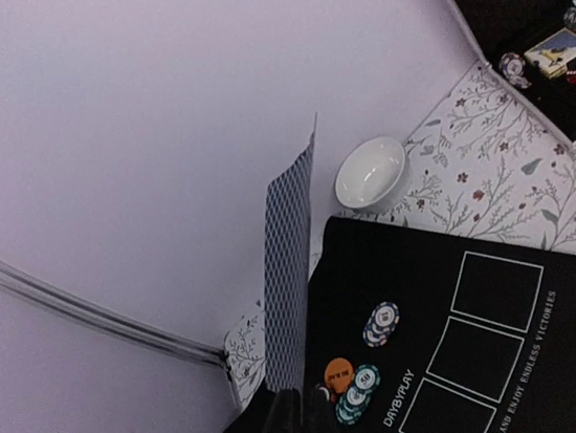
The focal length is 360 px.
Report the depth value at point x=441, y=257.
about 403 mm

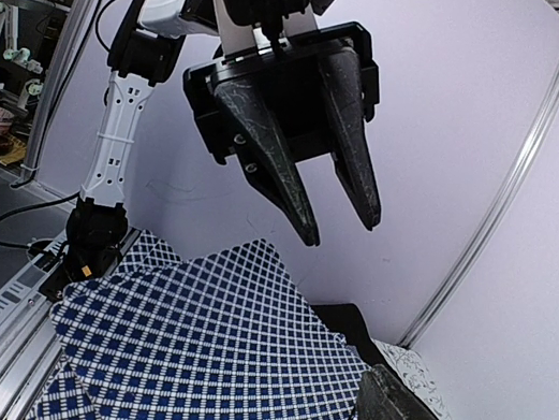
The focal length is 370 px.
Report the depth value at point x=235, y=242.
about 789 mm

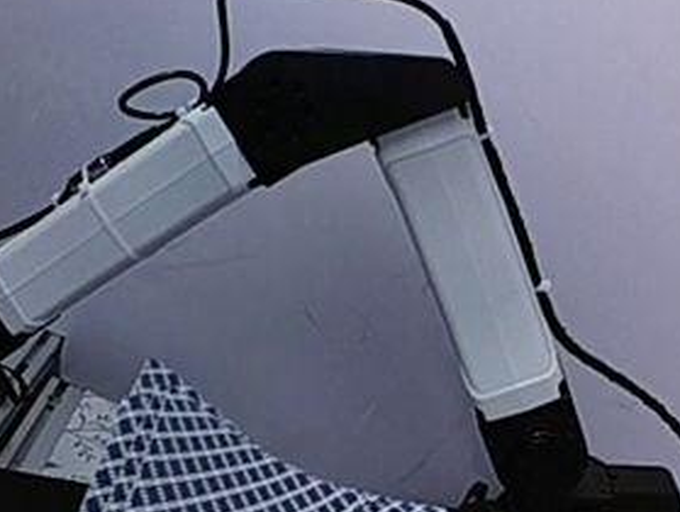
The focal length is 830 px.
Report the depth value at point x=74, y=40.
about 690 mm

